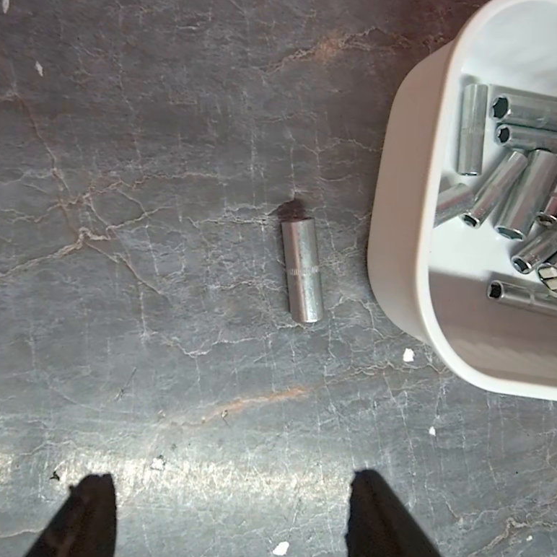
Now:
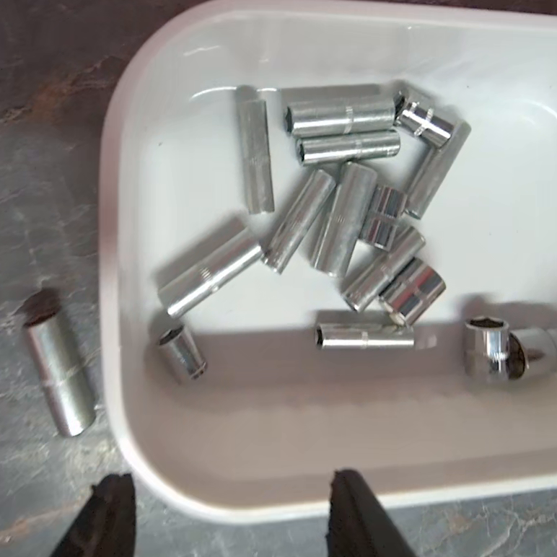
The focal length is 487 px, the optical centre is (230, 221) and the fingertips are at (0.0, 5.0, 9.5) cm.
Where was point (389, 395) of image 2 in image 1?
[536, 349]
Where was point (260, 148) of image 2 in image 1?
[479, 122]
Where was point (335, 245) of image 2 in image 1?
[521, 214]
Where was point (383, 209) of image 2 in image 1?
out of view
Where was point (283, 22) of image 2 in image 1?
out of view
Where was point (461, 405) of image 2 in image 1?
out of view
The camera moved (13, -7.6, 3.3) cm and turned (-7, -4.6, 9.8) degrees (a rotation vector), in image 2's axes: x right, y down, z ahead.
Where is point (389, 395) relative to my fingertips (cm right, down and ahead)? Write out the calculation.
Same point in image 1: (536, 349)
Lens distortion: small
Without the rotation = (536, 349) rotated by (7, 4.6, -9.8) degrees = (600, 234)
Disparity in x = 600 - 389 = 211 px
Pixels from centre = 600 - 230 = 370 px
Depth = (focal length * move right - pixels from centre * move ahead) / disparity = (487 * 13 - 370 * 3.3) / 211 = (6331 - 1221) / 211 = 5110 / 211 = 24.2 cm
Right of the camera ≈ 7.9 cm
Down from the camera ≈ 8.1 cm
Offset = (right, down, depth) - fingertips = (7.9, 8.1, 24.2) - (0.0, 5.0, 9.5) = (7.9, 3.1, 14.7) cm
Between the fingers? no
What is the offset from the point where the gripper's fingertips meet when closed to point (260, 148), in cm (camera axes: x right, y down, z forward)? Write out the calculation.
Same point in image 1: (479, 122)
Lens distortion: small
Without the rotation = (479, 122) rotated by (7, 4.6, -9.8) degrees = (514, 3)
Disparity in x = 514 - 260 = 254 px
Pixels from centre = 514 - 230 = 284 px
Depth = (focal length * move right - pixels from centre * move ahead) / disparity = (487 * 13 - 284 * 3.3) / 254 = (6331 - 937.2) / 254 = 5393.8 / 254 = 21.2 cm
Right of the camera ≈ 1.3 cm
Down from the camera ≈ -3.0 cm
Offset = (right, down, depth) - fingertips = (1.3, -3.0, 21.2) - (0.0, 5.0, 9.5) = (1.3, -8.0, 11.7) cm
Between the fingers? no
